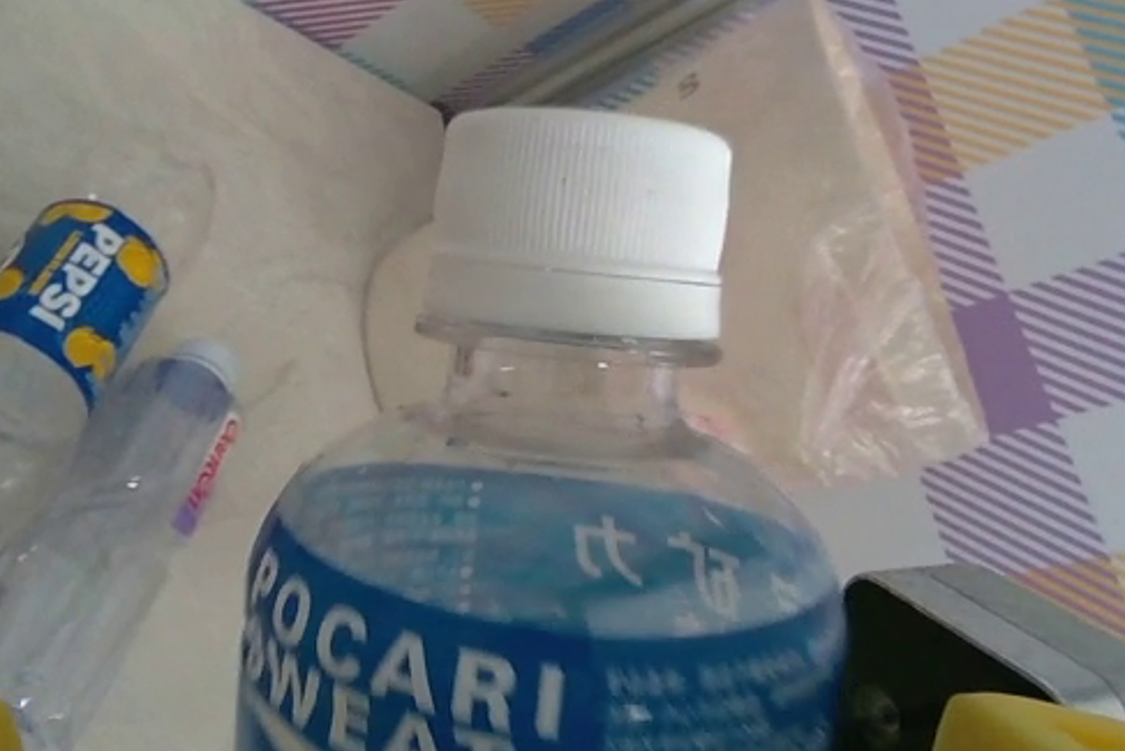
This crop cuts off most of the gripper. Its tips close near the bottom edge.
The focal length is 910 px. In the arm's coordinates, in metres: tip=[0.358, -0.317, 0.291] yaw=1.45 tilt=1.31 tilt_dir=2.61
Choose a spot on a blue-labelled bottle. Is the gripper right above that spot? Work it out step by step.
Blue-labelled bottle: at (541, 703)
Spot straight below the gripper: (477, 746)
Offset right in the picture ≈ -0.006 m (measured in the arm's xy plane; from this camera angle, the point appears right of the landing spot)
Offset up in the picture ≈ 0.000 m
Picture right, in the arm's axes = (cos(yaw), sin(yaw)) = (cos(1.45), sin(1.45)) = (0.121, 0.993)
Picture up, in the arm's axes = (-sin(yaw), cos(yaw)) = (-0.993, 0.121)
Move = offset right × picture right + offset up × picture up = -0.006 × (0.121, 0.993) + 0.000 × (-0.993, 0.121) = (-0.001, -0.006) m
Goal = tip + move = (0.358, -0.317) + (-0.001, -0.006) = (0.357, -0.323) m
Length of the move = √((-0.001)² + (-0.006)²) = 0.006 m
Lined up (within 0.02 m)? 0.006 < 0.02, so yes
